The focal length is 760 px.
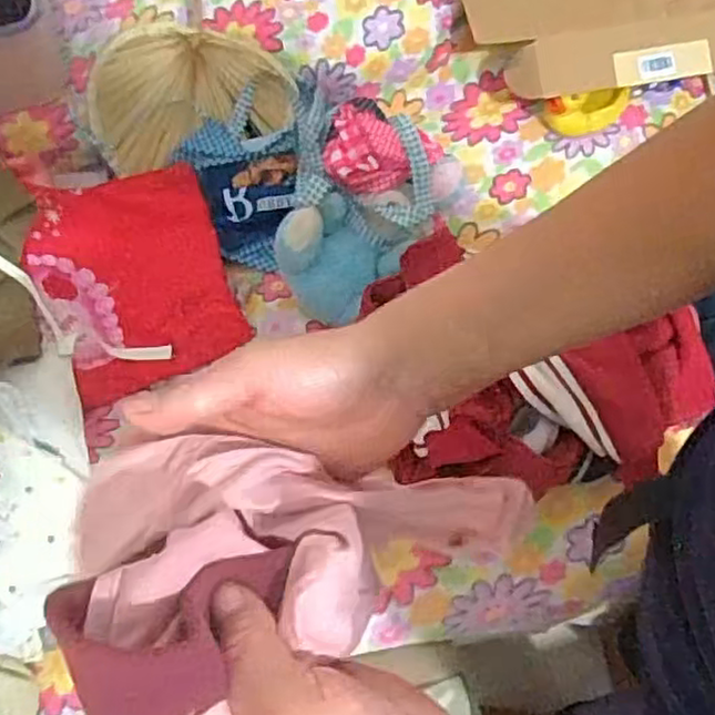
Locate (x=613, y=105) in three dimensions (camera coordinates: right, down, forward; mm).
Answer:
(374, -367, 1088)

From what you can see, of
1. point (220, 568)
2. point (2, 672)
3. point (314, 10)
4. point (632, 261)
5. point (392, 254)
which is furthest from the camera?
point (314, 10)

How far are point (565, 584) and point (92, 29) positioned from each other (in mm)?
1013

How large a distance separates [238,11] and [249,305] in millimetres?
452

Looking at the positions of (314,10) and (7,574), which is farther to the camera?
(314,10)

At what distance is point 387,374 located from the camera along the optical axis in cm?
32.3

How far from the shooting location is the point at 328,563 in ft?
0.842

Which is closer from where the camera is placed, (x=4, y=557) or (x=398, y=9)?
(x=4, y=557)

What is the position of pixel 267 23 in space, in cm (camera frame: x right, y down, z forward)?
(-13.3, -49.5, 111.0)

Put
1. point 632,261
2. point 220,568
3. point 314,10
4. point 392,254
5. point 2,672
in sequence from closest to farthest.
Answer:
point 220,568, point 632,261, point 2,672, point 392,254, point 314,10

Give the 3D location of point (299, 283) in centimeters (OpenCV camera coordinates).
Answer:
(-7.4, -9.7, 98.0)

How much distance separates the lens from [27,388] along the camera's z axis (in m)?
0.934

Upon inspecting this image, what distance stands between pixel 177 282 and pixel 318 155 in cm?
26.2

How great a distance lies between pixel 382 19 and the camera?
3.651 ft

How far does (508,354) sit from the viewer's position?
0.332 metres

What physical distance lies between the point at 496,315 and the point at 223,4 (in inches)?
38.37

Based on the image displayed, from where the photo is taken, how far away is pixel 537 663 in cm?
115.7

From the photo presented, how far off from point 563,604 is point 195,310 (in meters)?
0.600

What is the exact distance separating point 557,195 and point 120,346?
2.129 ft

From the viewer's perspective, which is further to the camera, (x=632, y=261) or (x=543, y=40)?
(x=543, y=40)

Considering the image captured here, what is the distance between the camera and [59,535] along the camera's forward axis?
86.6cm

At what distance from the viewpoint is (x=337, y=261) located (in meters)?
0.984

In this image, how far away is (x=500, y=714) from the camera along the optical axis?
3.780 ft
